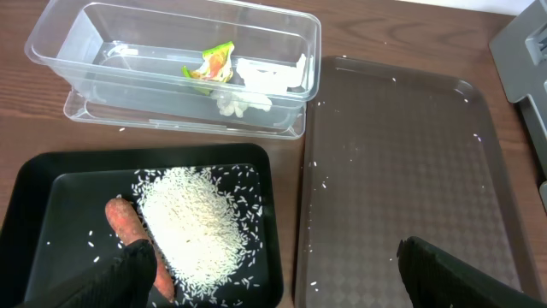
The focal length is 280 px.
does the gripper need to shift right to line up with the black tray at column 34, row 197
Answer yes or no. no
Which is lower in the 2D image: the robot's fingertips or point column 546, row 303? point column 546, row 303
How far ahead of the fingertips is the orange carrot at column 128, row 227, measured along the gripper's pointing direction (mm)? 161 mm
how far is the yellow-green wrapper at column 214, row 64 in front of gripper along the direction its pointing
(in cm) 35.7 cm
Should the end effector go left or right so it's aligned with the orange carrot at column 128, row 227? left
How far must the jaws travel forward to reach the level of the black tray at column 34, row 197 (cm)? 18.3 cm
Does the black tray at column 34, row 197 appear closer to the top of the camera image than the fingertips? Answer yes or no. yes
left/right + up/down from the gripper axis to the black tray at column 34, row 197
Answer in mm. left: 269 mm and down: 106 mm
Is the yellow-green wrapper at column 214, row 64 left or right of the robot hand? left
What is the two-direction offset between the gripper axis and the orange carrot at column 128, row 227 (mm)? left: 158 mm and down: 129 mm
